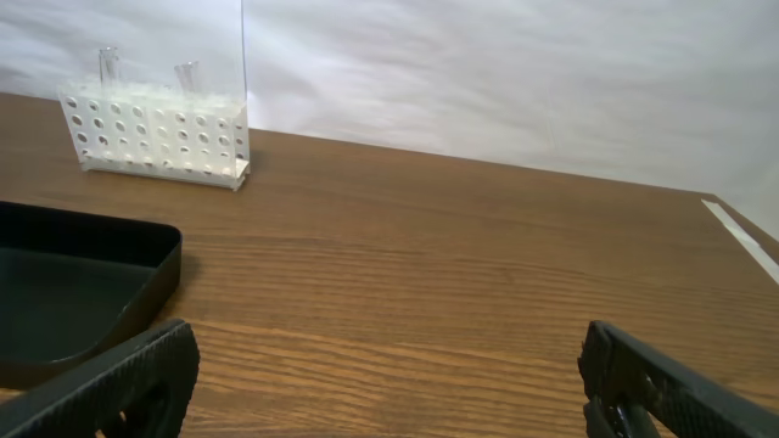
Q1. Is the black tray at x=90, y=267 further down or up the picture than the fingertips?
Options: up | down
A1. up

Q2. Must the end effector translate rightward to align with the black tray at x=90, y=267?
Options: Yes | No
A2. No

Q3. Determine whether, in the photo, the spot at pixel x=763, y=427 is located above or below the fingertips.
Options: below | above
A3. below

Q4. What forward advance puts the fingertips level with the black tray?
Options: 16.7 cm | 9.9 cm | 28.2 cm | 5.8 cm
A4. 16.7 cm

